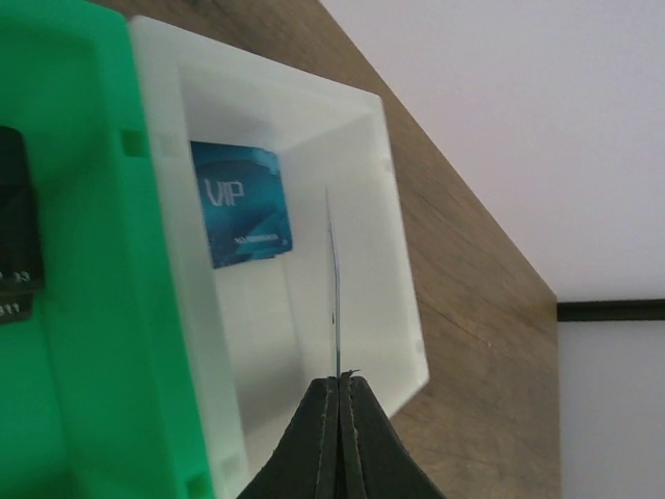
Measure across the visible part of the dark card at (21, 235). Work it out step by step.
Actual size ≈ 5.1 cm
Opposite edges: (21, 136), (21, 292)
Size in pixels = 292 - 136 = 156 px
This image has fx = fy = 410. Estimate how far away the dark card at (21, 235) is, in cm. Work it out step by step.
Distance from the camera = focal length × actual size / size in pixels = 410 × 5.1 / 156 = 13.4 cm
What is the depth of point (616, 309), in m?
0.707
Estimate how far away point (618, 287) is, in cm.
66.0
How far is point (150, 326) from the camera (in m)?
0.099
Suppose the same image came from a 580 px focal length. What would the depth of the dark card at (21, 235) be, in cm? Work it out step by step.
Distance from the camera = focal length × actual size / size in pixels = 580 × 5.1 / 156 = 19.0 cm
